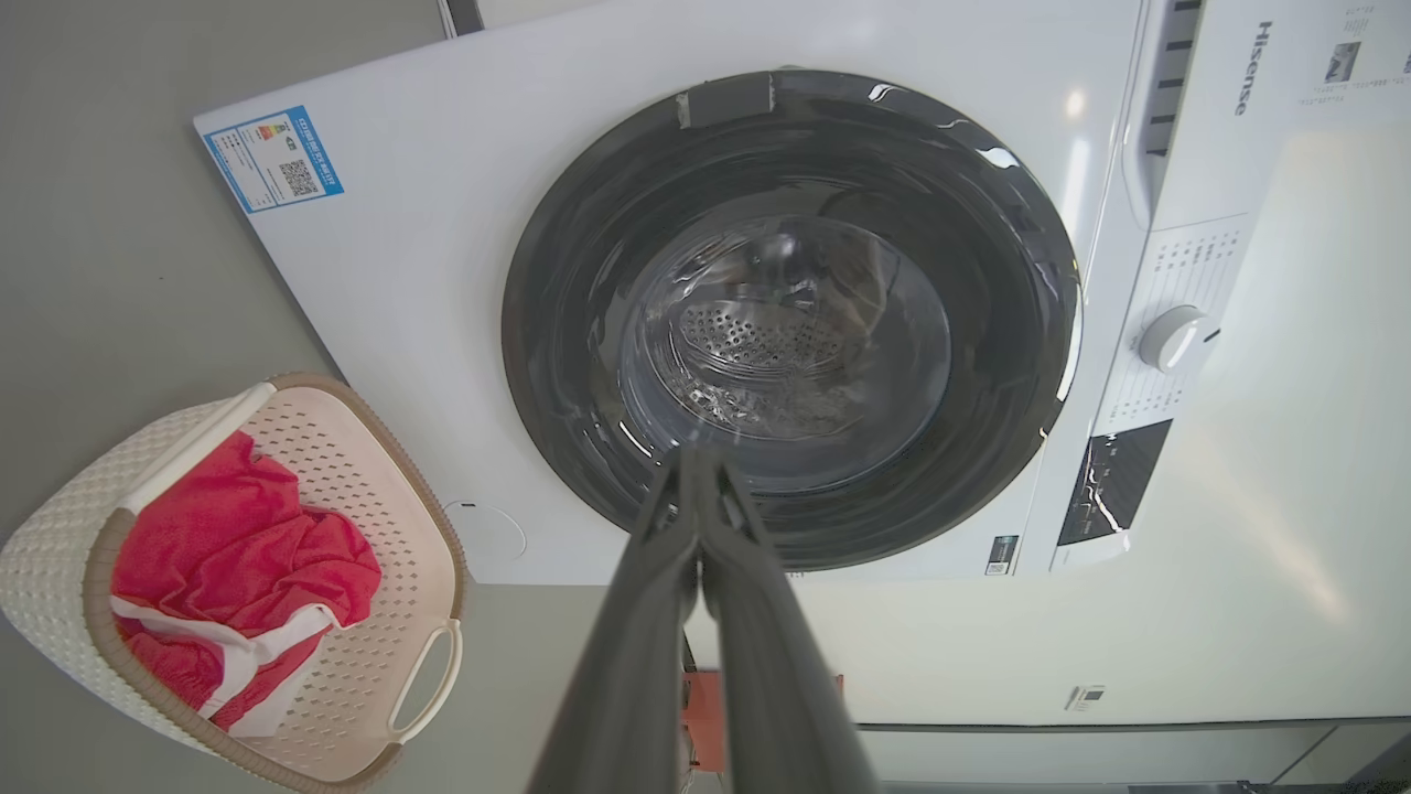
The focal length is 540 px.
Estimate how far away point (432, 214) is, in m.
0.45
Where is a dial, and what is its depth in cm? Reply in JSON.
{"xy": [1173, 334], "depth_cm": 42.4}
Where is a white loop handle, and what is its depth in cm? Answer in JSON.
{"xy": [409, 731], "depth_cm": 43.9}
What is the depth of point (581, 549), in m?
0.67
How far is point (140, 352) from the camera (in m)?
0.40
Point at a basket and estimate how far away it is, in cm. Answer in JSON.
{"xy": [315, 428], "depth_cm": 44.8}
